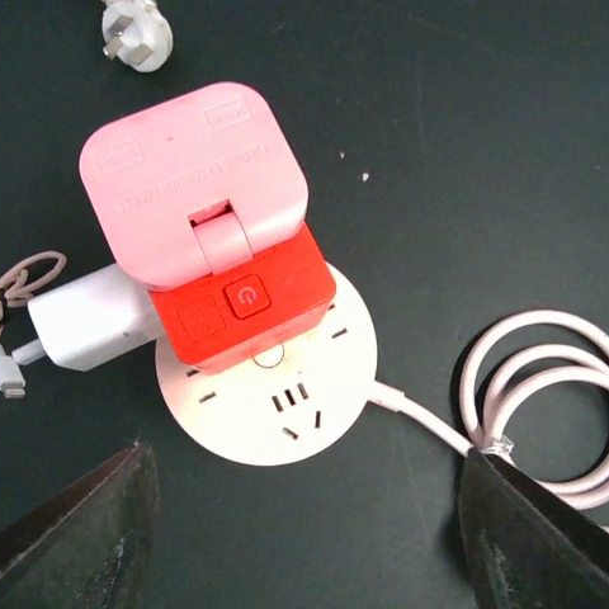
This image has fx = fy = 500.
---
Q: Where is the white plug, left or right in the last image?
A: left
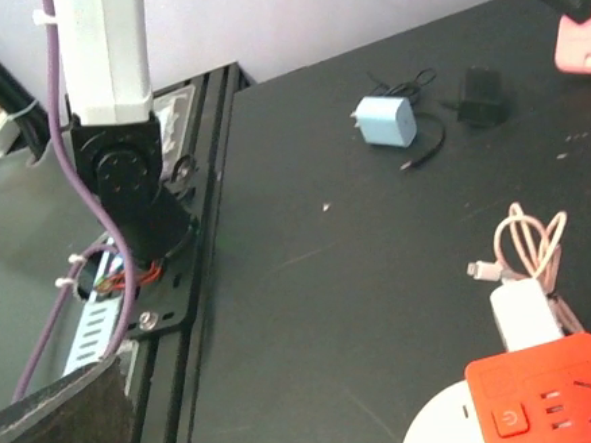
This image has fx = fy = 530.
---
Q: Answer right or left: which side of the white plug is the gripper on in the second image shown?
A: left
